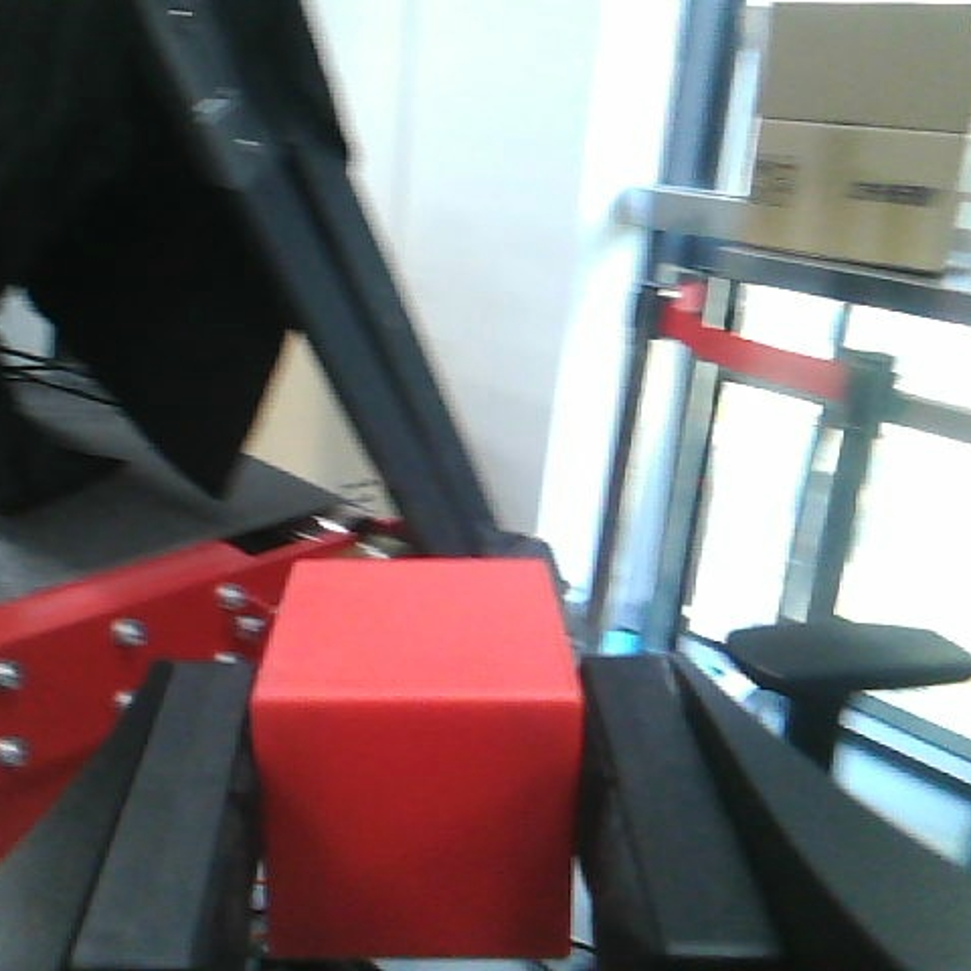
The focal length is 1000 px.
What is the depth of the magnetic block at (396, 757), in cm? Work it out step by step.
Real size ≈ 3.1 cm
Edge pixels: (255, 756), (579, 759)
Size in pixels = √((579 − 255)² + (759 − 756)²) = 324 px
Distance = focal length × real size ÷ size in pixels = 1000 × 3.1 ÷ 324 = 9.6 cm
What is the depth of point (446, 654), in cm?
10.0
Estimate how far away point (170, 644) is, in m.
0.654
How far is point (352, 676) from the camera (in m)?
0.096
